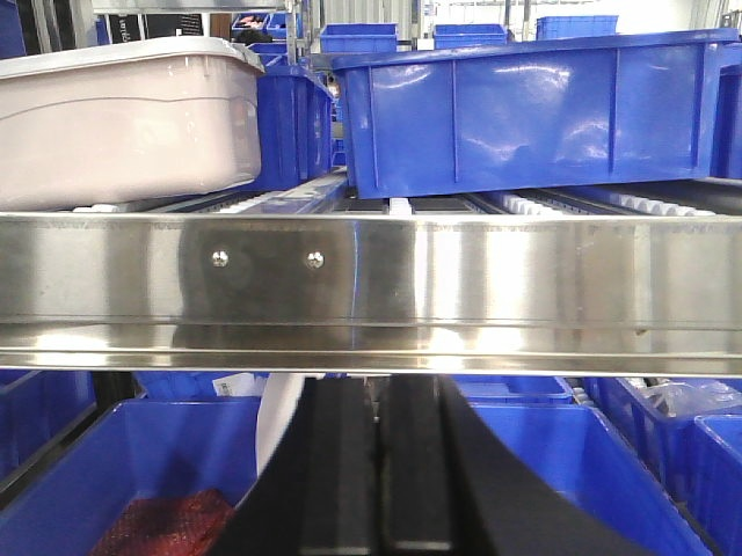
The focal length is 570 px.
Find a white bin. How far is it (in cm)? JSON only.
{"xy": [145, 118], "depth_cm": 56.1}
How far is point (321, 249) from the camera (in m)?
0.346
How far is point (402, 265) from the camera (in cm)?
34.7
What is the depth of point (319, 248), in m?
0.346
